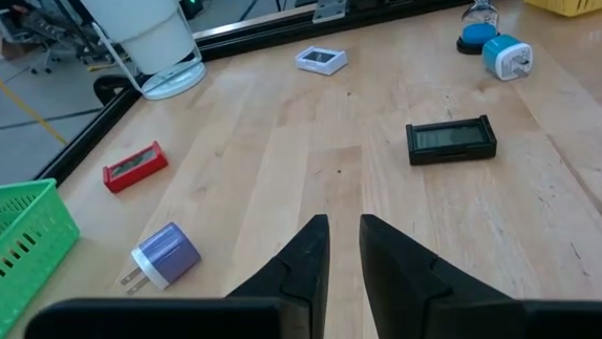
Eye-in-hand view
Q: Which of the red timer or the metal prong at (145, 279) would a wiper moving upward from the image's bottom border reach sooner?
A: the metal prong
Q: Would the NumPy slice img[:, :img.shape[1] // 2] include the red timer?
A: yes
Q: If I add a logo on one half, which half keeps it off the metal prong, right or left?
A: right
